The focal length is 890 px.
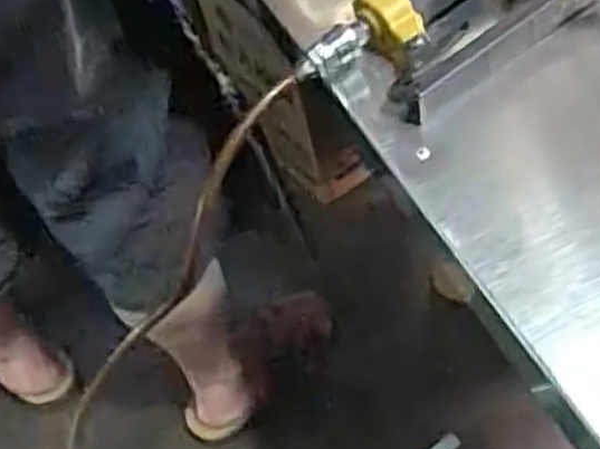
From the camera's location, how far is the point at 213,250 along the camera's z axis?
38.41 inches

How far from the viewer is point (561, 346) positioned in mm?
466

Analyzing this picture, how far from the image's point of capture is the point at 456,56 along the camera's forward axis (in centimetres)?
57.4

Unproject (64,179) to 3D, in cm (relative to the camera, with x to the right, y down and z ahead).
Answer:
(-21.4, -4.1, 85.8)

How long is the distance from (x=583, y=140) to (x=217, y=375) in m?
0.740

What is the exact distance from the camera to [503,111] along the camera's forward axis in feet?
1.882

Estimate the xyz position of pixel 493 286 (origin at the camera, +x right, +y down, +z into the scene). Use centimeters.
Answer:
(11.0, 3.5, 49.7)

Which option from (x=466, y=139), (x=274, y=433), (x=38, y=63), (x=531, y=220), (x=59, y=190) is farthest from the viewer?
(x=274, y=433)

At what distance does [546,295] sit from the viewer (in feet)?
1.586

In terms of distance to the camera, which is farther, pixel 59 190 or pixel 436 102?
pixel 59 190

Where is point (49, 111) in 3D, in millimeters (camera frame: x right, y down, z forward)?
(-212, -97, 804)

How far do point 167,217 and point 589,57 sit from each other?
1.512 ft

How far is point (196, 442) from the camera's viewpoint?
123.2cm

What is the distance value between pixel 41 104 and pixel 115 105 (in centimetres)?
5.9

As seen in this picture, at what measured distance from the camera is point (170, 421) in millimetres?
1213

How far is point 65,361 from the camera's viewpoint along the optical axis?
50.24 inches

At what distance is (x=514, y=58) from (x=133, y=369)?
2.443 feet

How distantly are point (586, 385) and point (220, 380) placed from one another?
78.2cm

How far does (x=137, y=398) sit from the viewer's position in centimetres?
119.0

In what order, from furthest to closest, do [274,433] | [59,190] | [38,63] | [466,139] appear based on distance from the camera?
[274,433] > [59,190] > [38,63] > [466,139]

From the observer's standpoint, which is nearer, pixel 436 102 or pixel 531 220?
pixel 531 220

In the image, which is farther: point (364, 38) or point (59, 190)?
point (59, 190)

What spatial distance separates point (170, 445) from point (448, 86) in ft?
2.654
